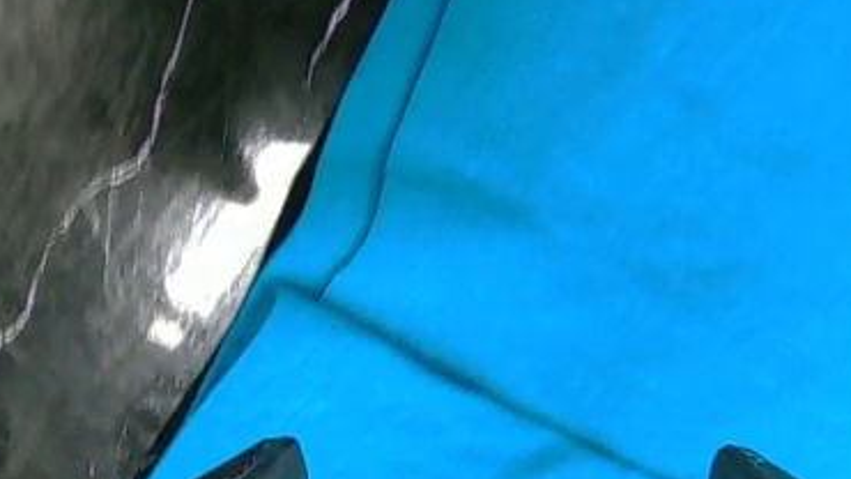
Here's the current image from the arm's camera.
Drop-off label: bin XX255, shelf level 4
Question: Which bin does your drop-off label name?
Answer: XX255

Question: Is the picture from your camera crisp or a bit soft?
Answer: A bit soft

Question: Does the end effector need a leftward or rightward shift to align with the teal cloth at (744, 203)?
Answer: right

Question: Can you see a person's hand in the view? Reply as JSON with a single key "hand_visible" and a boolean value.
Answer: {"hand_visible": false}

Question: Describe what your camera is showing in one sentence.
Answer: A bright blue cloth with a few creases lies over a shiny dark surface with pale veins, and the dark tips of the gripper show at the bottom edge.

Question: How far does the arm still need to advance before the fingertips are even with the teal cloth at (744, 203)?
Answer: approx. 8.6 cm

